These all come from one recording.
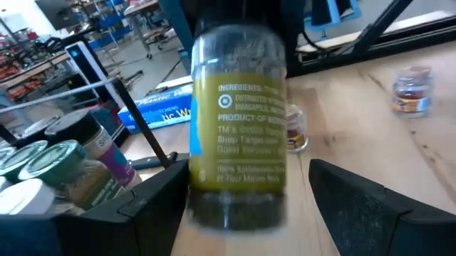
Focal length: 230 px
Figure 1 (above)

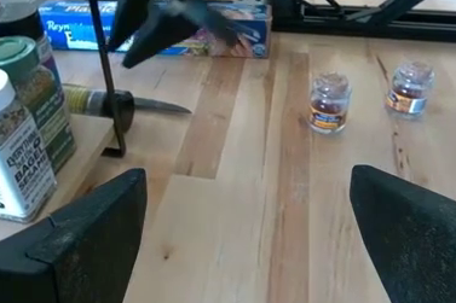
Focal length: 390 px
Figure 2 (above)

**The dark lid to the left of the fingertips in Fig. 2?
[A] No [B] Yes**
[B]

